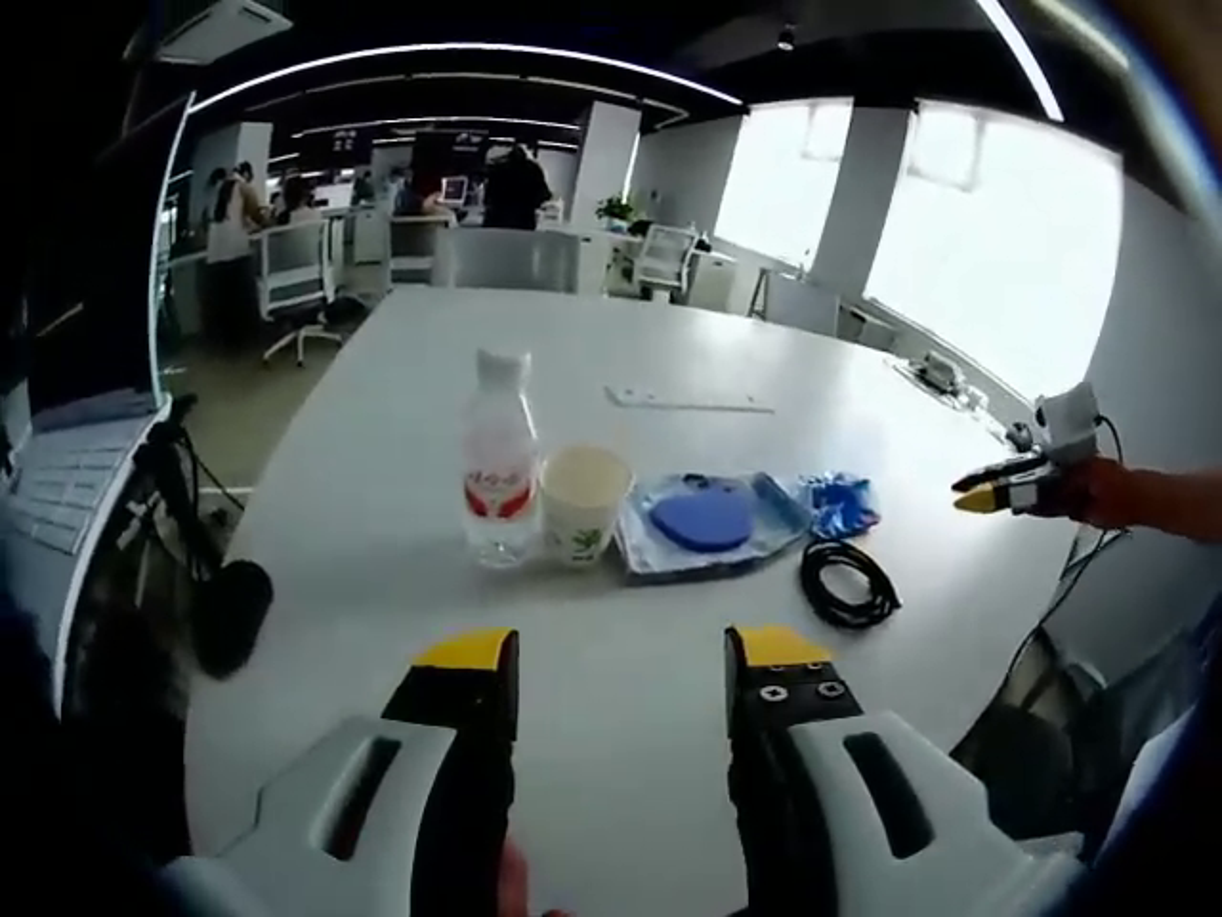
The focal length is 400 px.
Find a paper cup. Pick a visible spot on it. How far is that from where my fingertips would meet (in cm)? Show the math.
Where the fingertips would meet: pixel (615, 611), depth ~ 12.4 cm
Paper cup: pixel (587, 478), depth ~ 30.2 cm
Forward = object depth - fingertip depth = 30.2 - 12.4 = 17.8 cm
Right of the fingertips ~ -2.5 cm
Down from the fingertips ~ -3.3 cm
Distance = sqrt(forward**2 + right**2 + down**2) = sqrt(17.8**2 + (-2.5)**2 + (-3.3)**2) = 18.3 cm
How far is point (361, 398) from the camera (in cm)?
44.9
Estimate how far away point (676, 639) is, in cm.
28.0
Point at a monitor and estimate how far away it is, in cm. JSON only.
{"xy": [451, 186], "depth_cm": 247.8}
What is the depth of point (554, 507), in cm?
27.7
